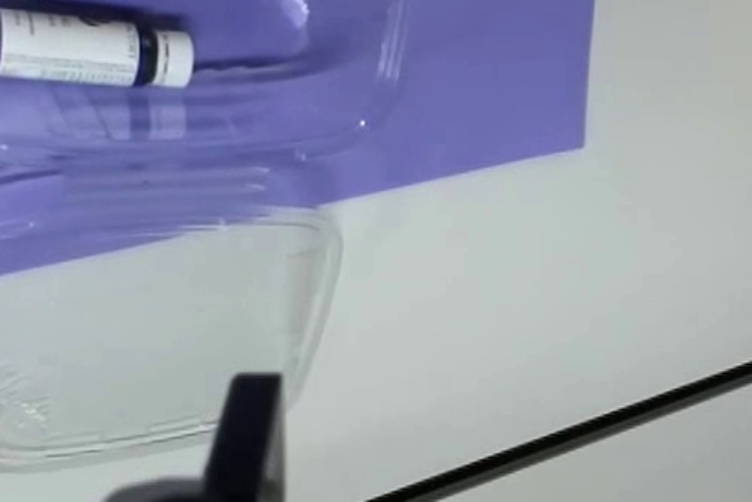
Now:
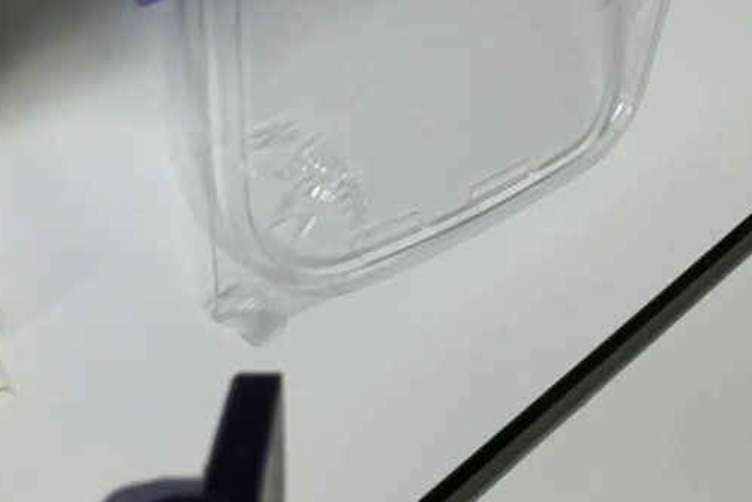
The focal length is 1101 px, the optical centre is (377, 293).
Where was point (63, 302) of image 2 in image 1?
out of view
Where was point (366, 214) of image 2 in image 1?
[59, 427]
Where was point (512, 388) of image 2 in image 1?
out of view
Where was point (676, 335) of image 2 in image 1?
out of view
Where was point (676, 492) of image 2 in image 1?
out of view
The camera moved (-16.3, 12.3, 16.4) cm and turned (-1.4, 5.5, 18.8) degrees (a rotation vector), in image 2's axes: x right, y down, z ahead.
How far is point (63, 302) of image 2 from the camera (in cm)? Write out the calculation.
Match in image 1: out of view, so can't triangulate
Depth by eye ≈ 26.9 cm
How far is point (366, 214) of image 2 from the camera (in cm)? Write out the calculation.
Match in image 1: (59, 427)
Lens distortion: small
Corrected for the turn = (59, 427) rotated by (1.4, -5.5, -18.8) degrees = (3, 519)
Parallax in x = 3 - 366 = -363 px
Pixels from centre = 3 - 377 = -374 px
Depth = (focal length * move right - pixels from centre * move ahead) / parallax = (1101 * (-16.3) - (-374) * 16.4) / (-363) = (-17946.3 - (-6133.6)) / (-363) = -11812.7 / (-363) = 32.5 cm
